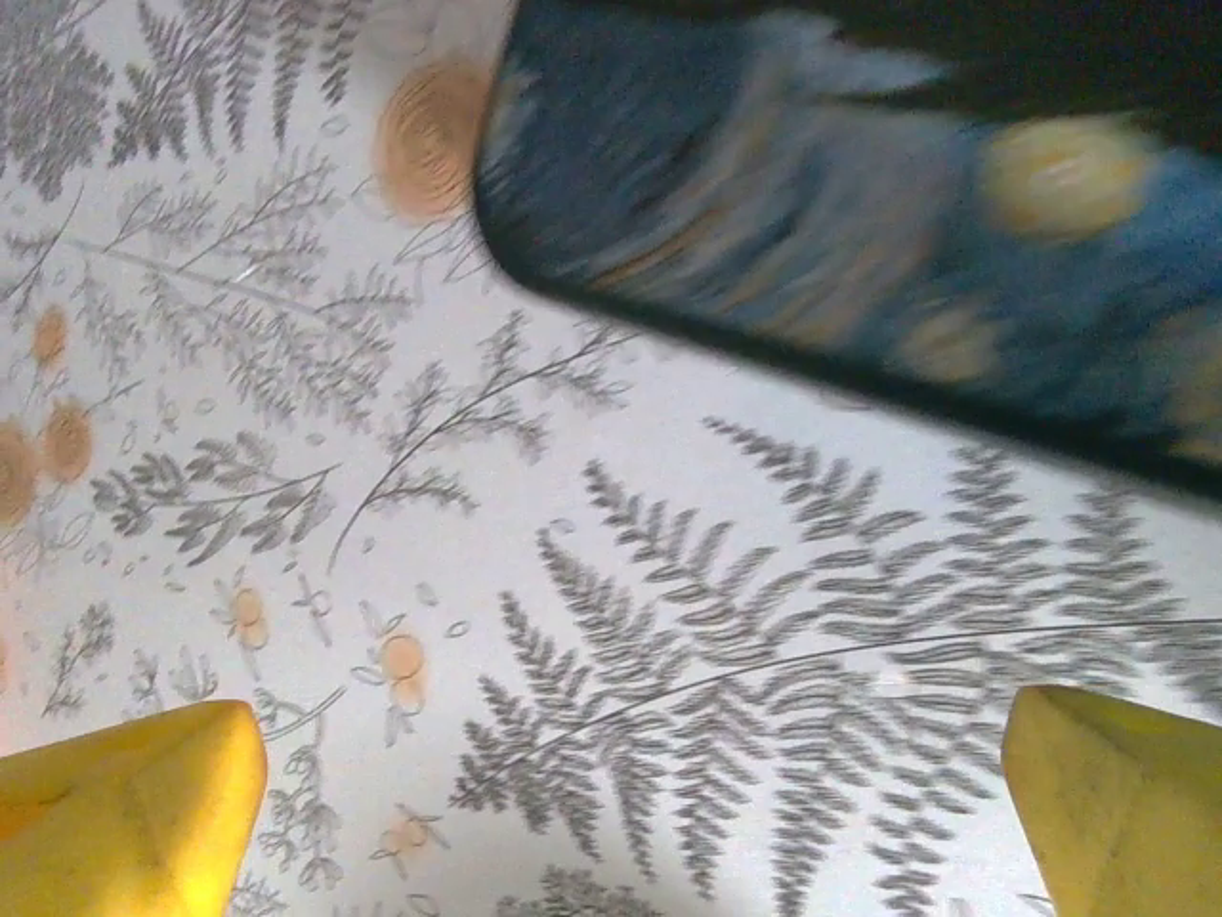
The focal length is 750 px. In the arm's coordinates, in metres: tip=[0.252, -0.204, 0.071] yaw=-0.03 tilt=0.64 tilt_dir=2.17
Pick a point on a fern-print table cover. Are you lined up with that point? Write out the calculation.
Fern-print table cover: at (382, 383)
Going straight down, the gripper lands at: (751, 645)
Gap right in the image ≈ -0.095 m
Gap up in the image ≈ 0.061 m
Image right, in the arm's axes = (cos(yaw), sin(yaw)) = (cos(-0.03), sin(-0.03)) = (1.000, -0.030)
Image up, in the arm's axes = (-sin(yaw), cos(yaw)) = (0.030, 1.000)
Move = gap right × image right + gap up × image up = -0.095 × (1.000, -0.030) + 0.061 × (0.030, 1.000) = (-0.093, 0.064) m
New position = tip + move = (0.252, -0.204) + (-0.093, 0.064) = (0.159, -0.140) m
Length of the move = √((-0.093)² + 0.064²) = 0.113 m
Lined up (within 0.02 m)? 0.113 ≥ 0.02, so no
